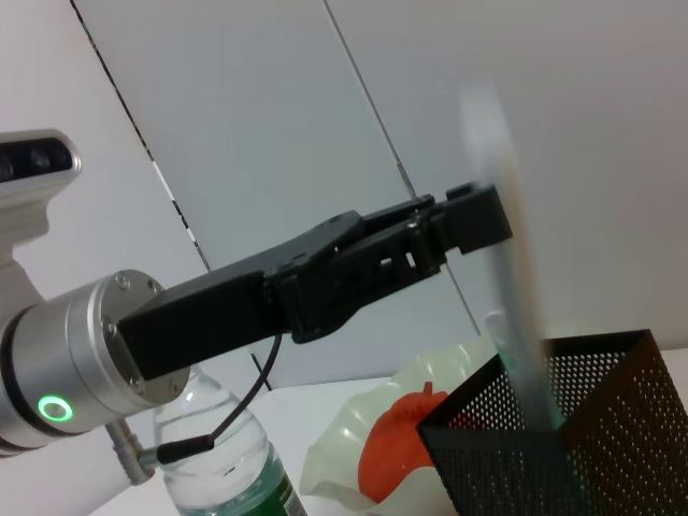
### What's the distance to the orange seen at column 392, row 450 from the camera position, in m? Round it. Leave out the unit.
0.39

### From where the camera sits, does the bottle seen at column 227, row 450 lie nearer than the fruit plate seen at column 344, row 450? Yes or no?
Yes

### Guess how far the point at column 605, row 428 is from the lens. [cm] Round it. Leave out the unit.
23

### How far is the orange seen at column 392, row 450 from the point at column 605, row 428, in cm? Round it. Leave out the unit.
18

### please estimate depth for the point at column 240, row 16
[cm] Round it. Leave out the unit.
65

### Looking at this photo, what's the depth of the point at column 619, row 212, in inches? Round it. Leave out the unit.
19

